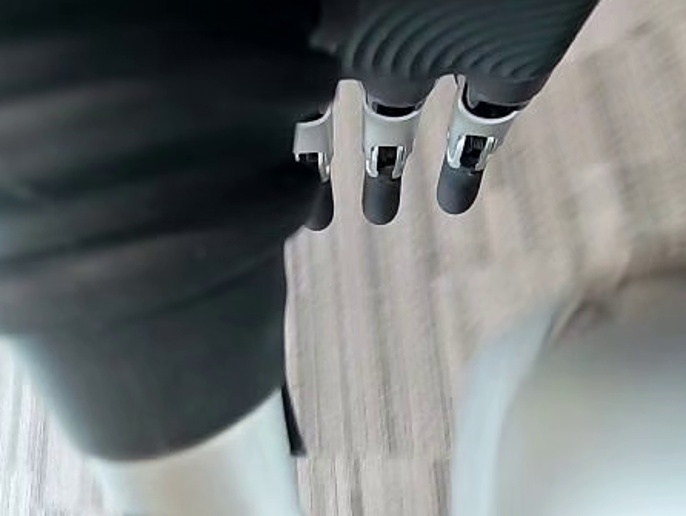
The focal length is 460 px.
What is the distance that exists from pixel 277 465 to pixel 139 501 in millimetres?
20

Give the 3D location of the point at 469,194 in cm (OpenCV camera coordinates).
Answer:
(5.0, -2.5, 18.4)

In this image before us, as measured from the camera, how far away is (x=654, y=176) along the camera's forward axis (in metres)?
0.511

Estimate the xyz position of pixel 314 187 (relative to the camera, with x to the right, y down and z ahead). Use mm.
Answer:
(-4, -10, 69)

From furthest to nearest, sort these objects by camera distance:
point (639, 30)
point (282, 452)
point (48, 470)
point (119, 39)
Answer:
point (48, 470), point (639, 30), point (282, 452), point (119, 39)

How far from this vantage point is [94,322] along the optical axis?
52 mm

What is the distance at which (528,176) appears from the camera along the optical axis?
0.574 meters

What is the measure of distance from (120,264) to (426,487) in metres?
0.605

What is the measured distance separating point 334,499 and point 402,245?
14.01 inches

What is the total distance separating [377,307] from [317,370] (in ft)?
0.429

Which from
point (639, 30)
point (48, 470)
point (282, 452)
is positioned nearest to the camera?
point (282, 452)

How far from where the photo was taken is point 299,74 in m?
0.051

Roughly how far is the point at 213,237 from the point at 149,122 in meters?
0.015

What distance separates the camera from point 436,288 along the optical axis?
23.91 inches

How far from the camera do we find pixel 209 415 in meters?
0.060

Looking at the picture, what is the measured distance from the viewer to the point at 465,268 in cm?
59.2

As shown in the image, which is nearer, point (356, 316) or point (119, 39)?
point (119, 39)

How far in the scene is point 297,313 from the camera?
2.321 feet

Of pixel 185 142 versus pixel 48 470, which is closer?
pixel 185 142

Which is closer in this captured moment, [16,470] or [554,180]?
[554,180]

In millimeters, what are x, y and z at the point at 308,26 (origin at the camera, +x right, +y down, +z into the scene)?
(-4, -25, 50)

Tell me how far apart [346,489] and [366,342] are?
19.4 centimetres

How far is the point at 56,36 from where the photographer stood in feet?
0.128
